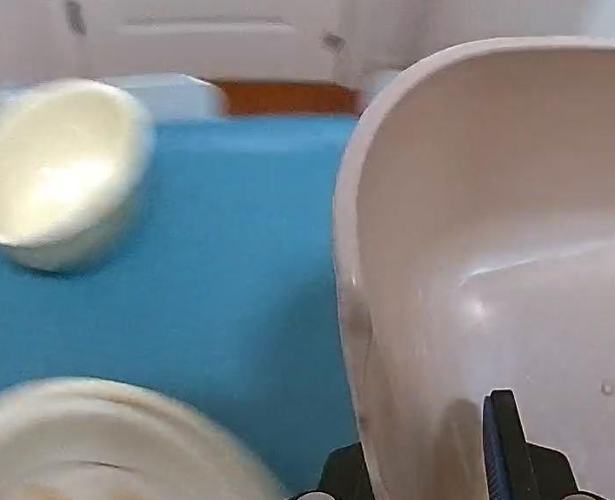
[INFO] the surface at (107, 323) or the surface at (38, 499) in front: the surface at (38, 499)
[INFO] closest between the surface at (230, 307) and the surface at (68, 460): the surface at (68, 460)
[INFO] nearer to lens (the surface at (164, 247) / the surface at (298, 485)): the surface at (298, 485)
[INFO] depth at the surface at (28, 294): 12.1in
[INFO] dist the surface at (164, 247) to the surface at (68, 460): 5.6in
